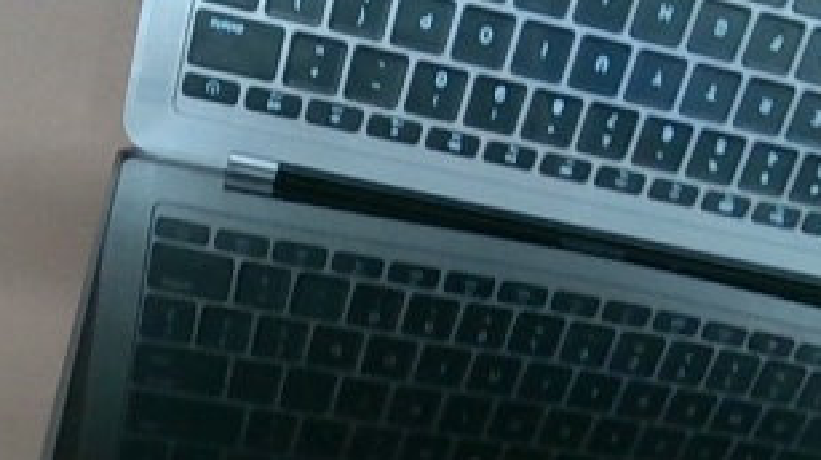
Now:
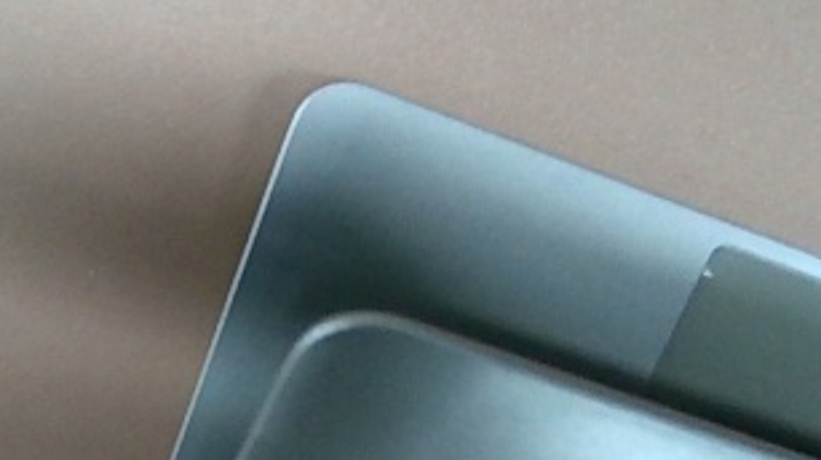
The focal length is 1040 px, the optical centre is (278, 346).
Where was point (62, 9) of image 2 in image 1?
out of view
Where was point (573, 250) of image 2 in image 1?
out of view
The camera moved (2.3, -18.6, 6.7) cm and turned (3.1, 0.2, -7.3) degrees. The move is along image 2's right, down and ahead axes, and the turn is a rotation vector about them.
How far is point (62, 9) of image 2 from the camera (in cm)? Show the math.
In image 1: out of view, so can't triangulate
Depth ≈ 18.1 cm
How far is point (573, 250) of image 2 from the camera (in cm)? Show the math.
In image 1: out of view, so can't triangulate
Depth ≈ 19.5 cm
